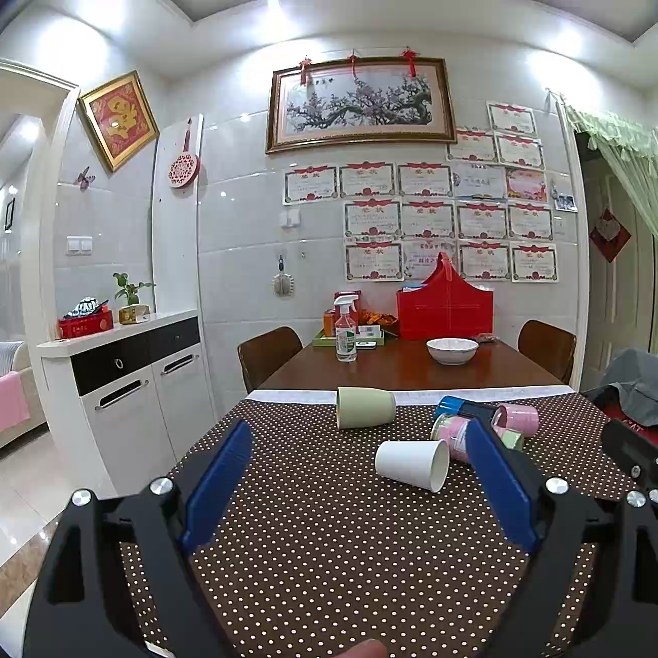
The white paper cup at column 411, row 463 and the white cabinet: which of them is farther from the lens? Answer: The white cabinet sits farther back.
6 cm wide hole, the pale green cup at column 365, row 407 pass or not
Write 1 for yes and 0 for no. Answer: 0
Of the red box and the pale green cup at column 365, row 407, which is a longer way from the camera? Answer: The more distant is the red box.
Which is nearer to us in this shot, the spray bottle or the brown dotted tablecloth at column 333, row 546? Answer: The brown dotted tablecloth, I think.
